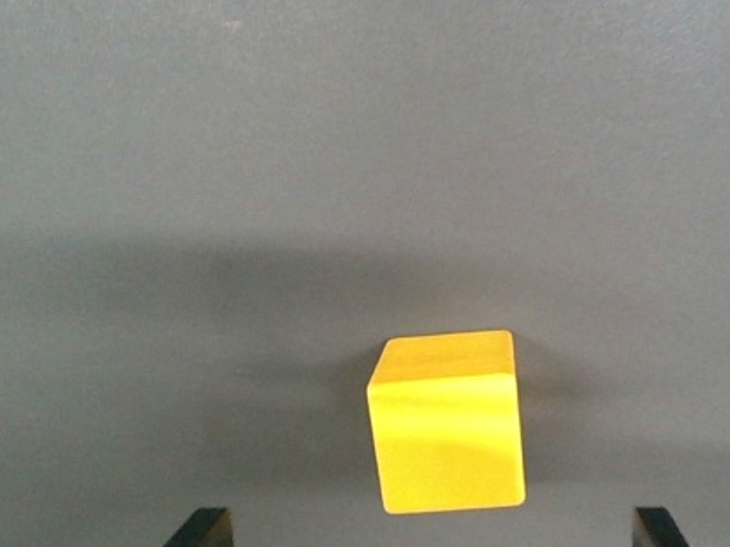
Question: Along the viewing direction, how far away is the block at (451, 423)?
Answer: 227 mm.

Question: 70 mm of clearance, enough for the block at (451, 423)? (Y/N)
Answer: Y.

